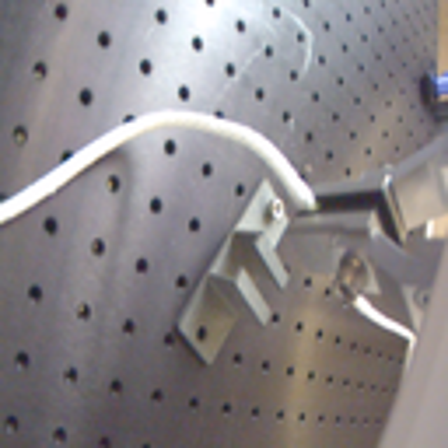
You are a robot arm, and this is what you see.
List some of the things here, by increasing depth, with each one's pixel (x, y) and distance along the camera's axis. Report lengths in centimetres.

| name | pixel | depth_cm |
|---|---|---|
| metal bracket | [229, 288] | 19.2 |
| blue and black object | [432, 89] | 36.1 |

